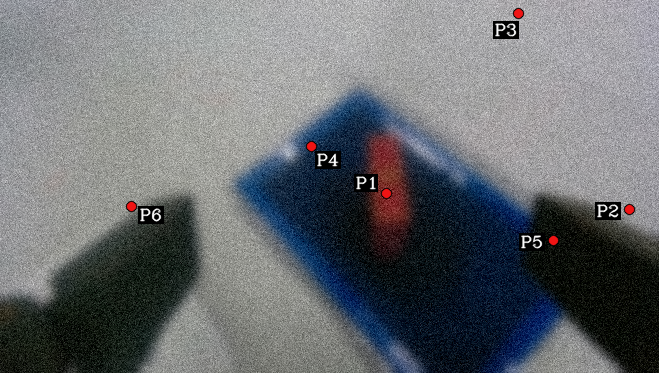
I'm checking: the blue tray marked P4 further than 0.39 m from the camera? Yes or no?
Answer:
no
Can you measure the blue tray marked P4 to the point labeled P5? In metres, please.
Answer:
approximately 0.111 m
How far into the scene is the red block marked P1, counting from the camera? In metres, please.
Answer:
approximately 0.105 m
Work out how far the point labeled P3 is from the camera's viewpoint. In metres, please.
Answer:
approximately 0.220 m
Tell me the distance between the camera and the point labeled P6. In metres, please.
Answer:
approximately 0.182 m
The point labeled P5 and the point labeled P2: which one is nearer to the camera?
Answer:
the point labeled P5
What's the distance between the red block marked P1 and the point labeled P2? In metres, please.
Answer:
approximately 0.127 m
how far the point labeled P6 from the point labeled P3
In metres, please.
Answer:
approximately 0.263 m
